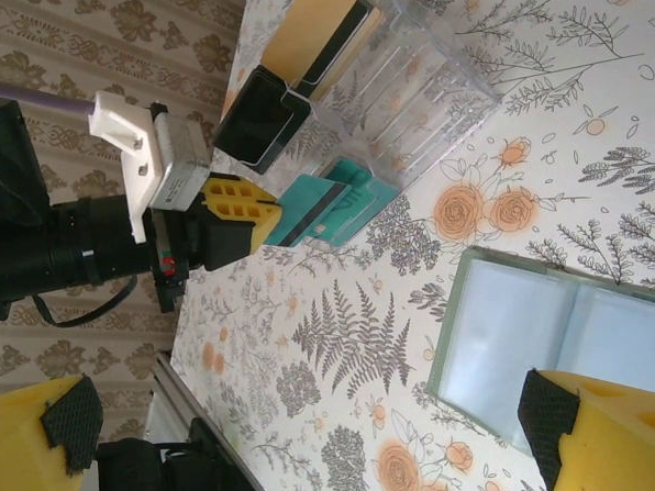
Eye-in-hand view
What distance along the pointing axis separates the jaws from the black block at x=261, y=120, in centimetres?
Something like 30.0 centimetres.

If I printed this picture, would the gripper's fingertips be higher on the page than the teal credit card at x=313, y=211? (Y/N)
N.

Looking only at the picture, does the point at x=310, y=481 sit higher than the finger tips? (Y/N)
N.

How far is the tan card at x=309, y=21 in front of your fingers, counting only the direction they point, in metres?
0.276 metres from the fingertips.

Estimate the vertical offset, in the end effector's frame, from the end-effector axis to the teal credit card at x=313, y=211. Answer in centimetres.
Move 6.1 centimetres down.

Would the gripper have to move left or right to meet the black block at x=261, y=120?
Hmm, left.

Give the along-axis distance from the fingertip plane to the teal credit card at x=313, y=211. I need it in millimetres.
Approximately 251 millimetres.

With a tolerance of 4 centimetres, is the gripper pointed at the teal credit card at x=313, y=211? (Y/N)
N

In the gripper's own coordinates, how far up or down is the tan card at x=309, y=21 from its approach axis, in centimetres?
Go 7.8 centimetres up.

